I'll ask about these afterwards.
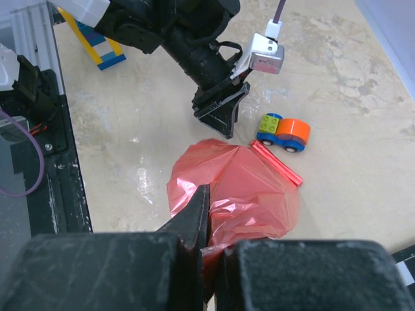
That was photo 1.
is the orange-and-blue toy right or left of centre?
Right.
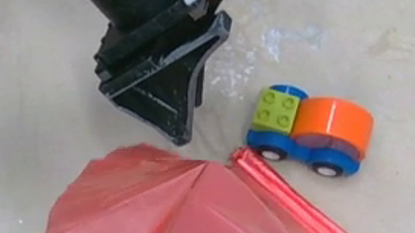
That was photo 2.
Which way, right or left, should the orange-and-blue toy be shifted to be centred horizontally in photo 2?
Left.
